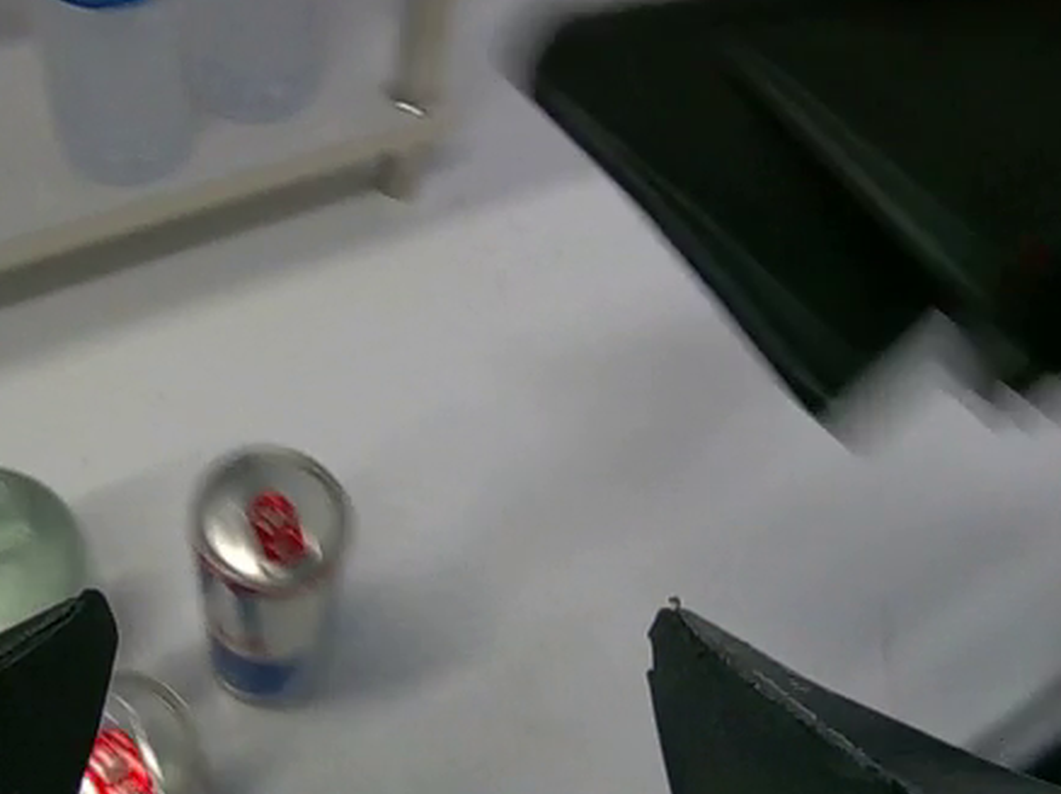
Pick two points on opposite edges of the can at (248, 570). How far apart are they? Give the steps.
Real size ~ 4.8 cm
Opposite edges: (197, 560), (337, 588)
Size in pixels = sqrt((337 - 197)**2 + (588 - 560)**2) = 143 px
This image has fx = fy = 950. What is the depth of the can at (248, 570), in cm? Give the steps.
Distance from the camera = focal length * real size / size in pixels = 950 * 4.8 / 143 = 31.9 cm
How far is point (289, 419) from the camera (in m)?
0.481
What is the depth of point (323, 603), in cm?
33.2
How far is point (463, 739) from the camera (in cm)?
41.8
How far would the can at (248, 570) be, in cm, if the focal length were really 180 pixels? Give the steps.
Distance from the camera = focal length * real size / size in pixels = 180 * 4.8 / 143 = 6.0 cm
